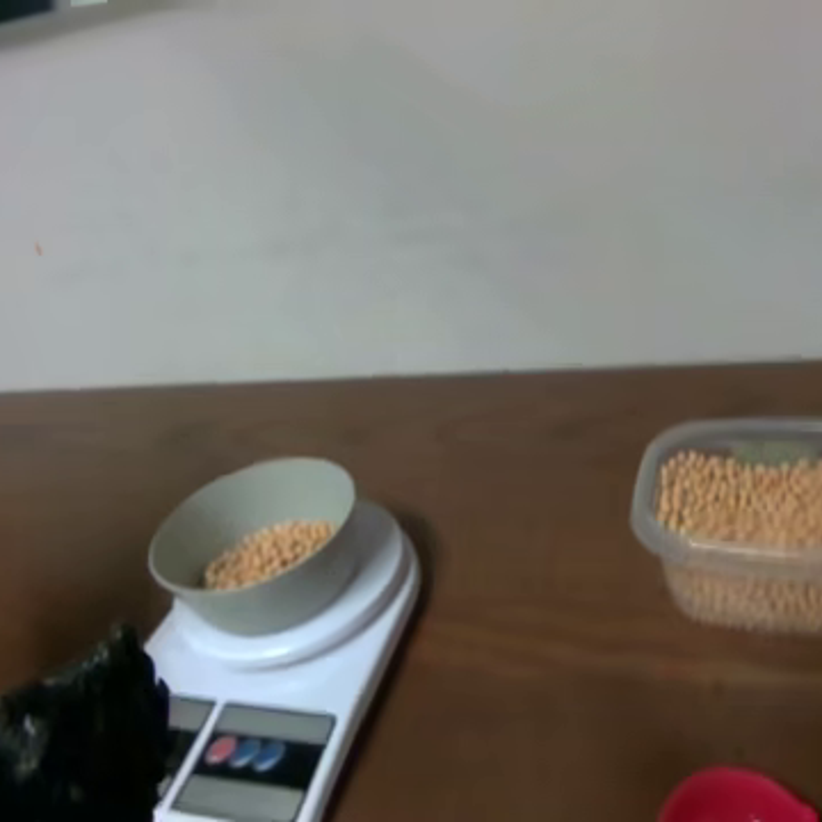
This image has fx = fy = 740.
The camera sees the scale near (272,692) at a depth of 39.0 cm.
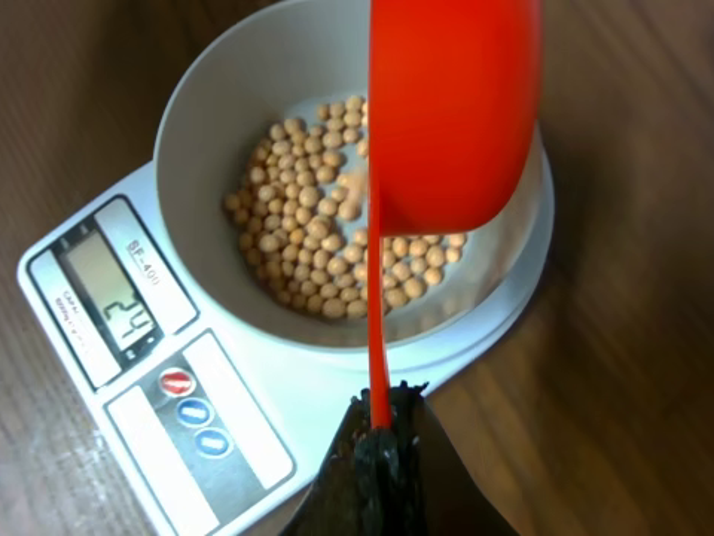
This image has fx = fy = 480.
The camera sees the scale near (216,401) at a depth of 19.4 cm.
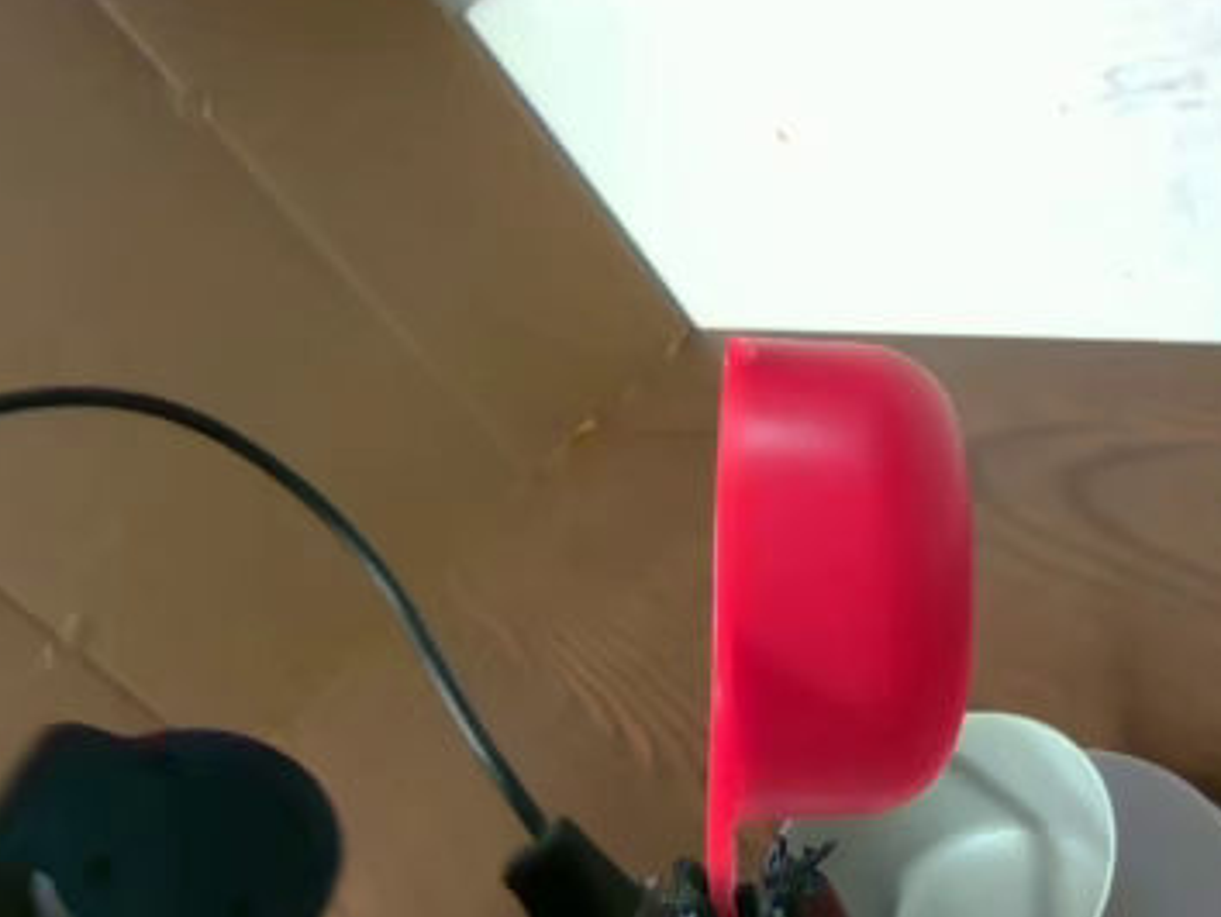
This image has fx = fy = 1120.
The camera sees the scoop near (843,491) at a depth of 9.1 cm.
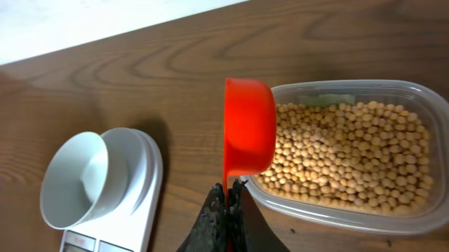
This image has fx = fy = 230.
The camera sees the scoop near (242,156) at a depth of 9.6 cm.
